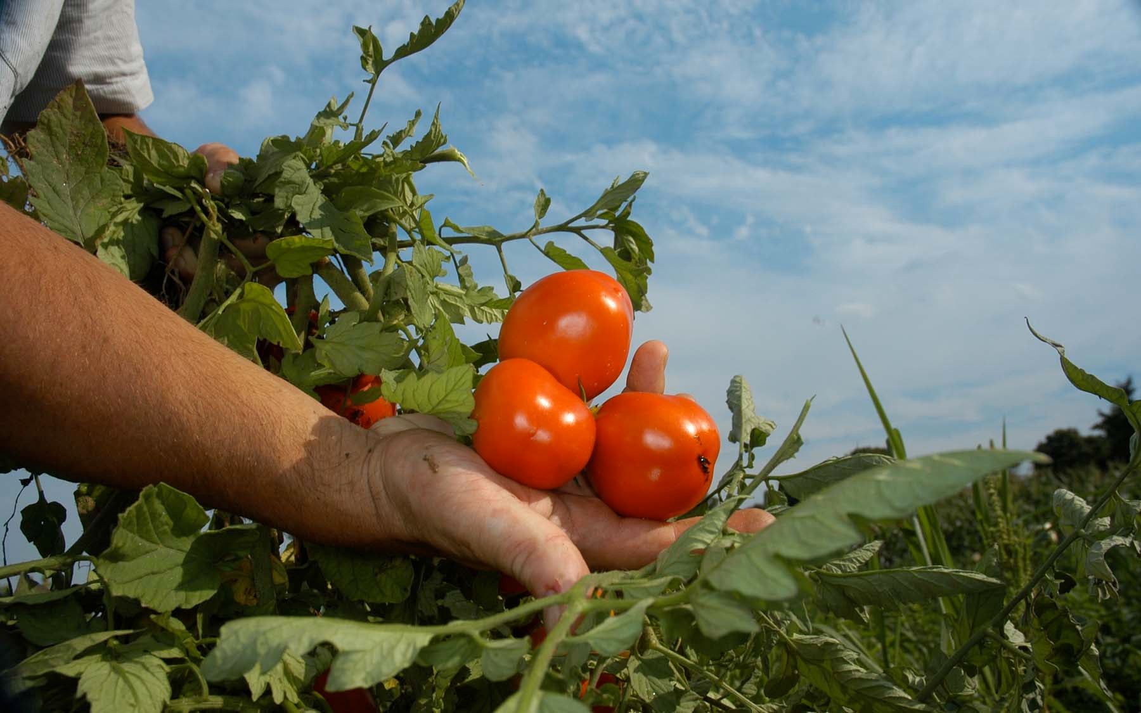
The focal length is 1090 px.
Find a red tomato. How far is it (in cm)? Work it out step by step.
Position in the image: (572, 329)
Edges: (506, 317), (629, 339)
Size in the image = √((629 − 506)² + (339 − 317)²) = 125 px
True size ≈ 6.4 cm
Distance = focal length × true size ÷ size in the image = 1090 × 6.4 ÷ 125 = 55.8 cm
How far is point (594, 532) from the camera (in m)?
0.53
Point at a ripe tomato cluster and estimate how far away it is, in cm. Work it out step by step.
Position in the image: (558, 414)
Edges: (508, 312), (686, 510)
Size in the image = √((686 − 508)² + (510 − 312)²) = 266 px
True size ≈ 13.1 cm
Distance = focal length × true size ÷ size in the image = 1090 × 13.1 ÷ 266 = 53.7 cm
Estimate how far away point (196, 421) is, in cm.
51.2
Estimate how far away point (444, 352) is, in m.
0.51
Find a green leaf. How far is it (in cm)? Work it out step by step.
Position in the image: (837, 514)
Edges: (713, 583), (1039, 456)
Size in the image = √((1039 − 713)² + (583 − 456)²) = 350 px
True size ≈ 10.3 cm
Distance = focal length × true size ÷ size in the image = 1090 × 10.3 ÷ 350 = 32.1 cm
